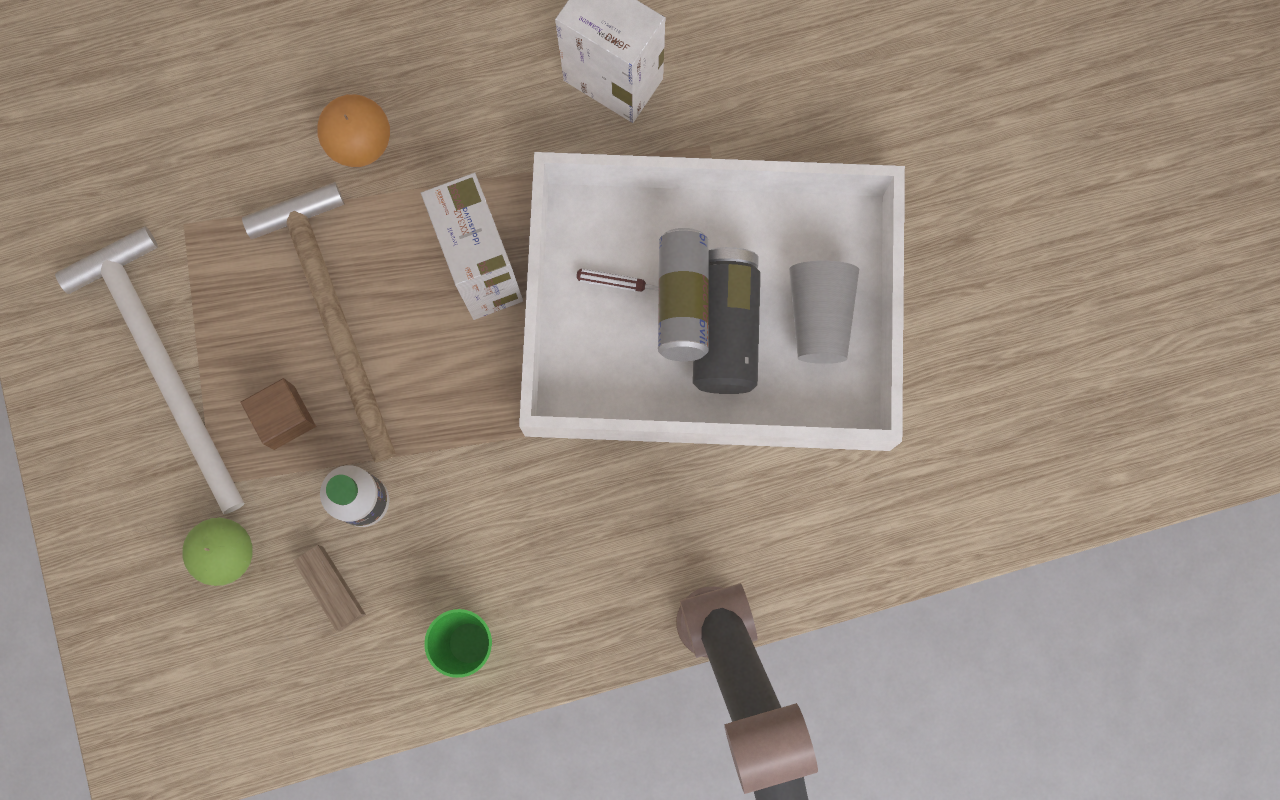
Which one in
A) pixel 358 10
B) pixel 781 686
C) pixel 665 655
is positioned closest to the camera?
pixel 665 655

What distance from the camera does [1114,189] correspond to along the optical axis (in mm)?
1611

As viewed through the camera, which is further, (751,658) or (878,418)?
(878,418)

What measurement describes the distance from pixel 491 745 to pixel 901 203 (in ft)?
3.673

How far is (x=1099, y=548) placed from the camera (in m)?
2.243

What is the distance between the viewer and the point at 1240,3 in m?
1.649

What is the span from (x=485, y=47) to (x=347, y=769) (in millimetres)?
1149

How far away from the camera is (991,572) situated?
5.050ft

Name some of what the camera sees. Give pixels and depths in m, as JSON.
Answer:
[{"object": "screwdriver", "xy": [613, 280], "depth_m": 1.573}, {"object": "box", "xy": [472, 246], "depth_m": 1.434}]

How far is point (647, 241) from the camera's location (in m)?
1.596

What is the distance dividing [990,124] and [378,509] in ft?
2.658

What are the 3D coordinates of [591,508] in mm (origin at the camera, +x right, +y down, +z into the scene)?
(-53, 118, 1551)

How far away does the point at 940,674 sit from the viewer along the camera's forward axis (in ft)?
7.253

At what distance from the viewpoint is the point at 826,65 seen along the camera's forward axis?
5.369ft

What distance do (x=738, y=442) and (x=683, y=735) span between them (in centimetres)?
80.7

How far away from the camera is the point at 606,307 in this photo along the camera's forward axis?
1.584m

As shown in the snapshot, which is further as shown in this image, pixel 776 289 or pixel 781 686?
pixel 781 686

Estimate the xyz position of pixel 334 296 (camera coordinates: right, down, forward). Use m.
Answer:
(-0.337, -0.114, 1.569)
